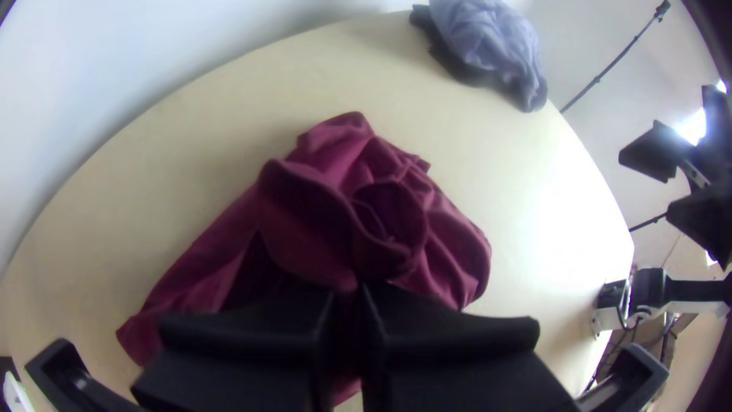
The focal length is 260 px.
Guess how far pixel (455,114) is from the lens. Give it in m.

0.328 m.

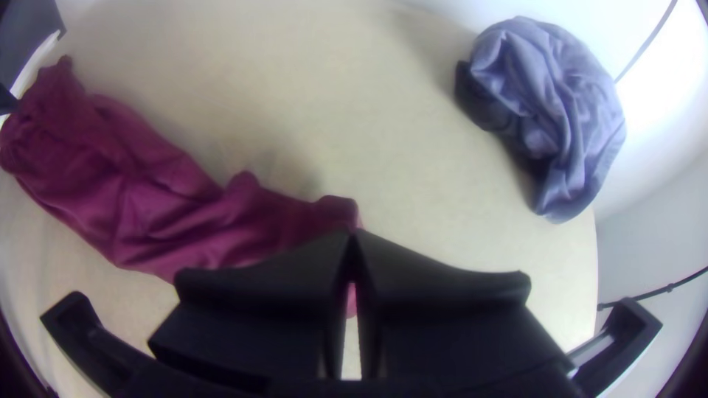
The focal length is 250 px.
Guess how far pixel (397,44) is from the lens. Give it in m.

0.285 m.

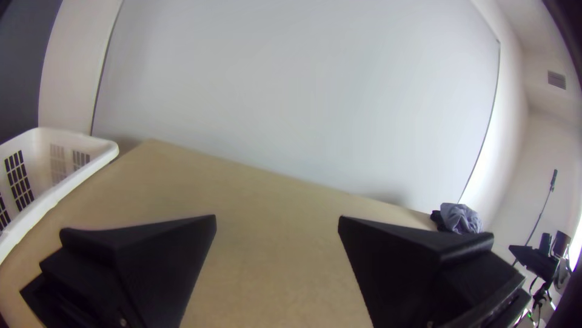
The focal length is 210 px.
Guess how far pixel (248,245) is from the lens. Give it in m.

0.277 m.

